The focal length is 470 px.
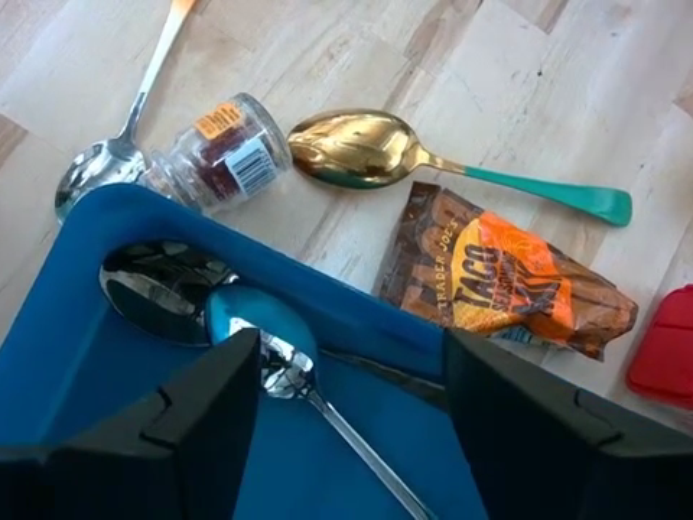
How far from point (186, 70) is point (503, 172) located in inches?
6.94

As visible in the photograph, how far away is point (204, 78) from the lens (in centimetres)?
23.1

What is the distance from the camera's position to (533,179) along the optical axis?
0.841 feet

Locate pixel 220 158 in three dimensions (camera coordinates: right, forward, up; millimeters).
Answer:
(-52, 189, 42)

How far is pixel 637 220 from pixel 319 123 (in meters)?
0.194

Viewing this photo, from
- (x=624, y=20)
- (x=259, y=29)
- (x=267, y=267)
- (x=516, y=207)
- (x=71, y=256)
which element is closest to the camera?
(x=71, y=256)

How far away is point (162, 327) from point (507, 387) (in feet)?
0.482

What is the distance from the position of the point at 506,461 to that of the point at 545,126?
0.781 feet

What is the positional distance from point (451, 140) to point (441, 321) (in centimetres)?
9.9

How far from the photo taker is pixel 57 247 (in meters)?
0.144

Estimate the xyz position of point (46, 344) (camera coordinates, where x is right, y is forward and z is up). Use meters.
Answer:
(-0.110, 0.164, -0.031)

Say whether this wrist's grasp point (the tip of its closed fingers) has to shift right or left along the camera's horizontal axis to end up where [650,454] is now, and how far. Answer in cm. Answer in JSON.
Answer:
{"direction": "right", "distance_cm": 3.2}

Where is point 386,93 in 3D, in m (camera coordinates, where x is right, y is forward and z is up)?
(0.021, 0.253, 0.089)

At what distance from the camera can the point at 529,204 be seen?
26.8cm

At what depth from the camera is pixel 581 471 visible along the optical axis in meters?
0.063

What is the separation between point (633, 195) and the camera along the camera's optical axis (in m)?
0.284

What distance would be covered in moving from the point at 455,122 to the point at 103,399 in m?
0.228

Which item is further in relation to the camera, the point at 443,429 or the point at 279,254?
the point at 443,429

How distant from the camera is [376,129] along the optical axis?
0.231m

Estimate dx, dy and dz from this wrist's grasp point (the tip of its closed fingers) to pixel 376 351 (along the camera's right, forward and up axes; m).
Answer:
(0.011, 0.112, -0.023)

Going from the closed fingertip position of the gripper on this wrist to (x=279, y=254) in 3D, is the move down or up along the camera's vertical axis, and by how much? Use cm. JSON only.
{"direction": "up", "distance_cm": 2.2}

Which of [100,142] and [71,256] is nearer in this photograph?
[71,256]

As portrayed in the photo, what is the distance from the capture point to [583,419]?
67 millimetres

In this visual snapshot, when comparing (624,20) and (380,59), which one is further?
(624,20)

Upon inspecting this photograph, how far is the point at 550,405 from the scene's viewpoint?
0.232 ft

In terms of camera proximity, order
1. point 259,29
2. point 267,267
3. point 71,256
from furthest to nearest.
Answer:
point 259,29 → point 267,267 → point 71,256

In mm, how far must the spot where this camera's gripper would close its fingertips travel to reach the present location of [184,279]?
95
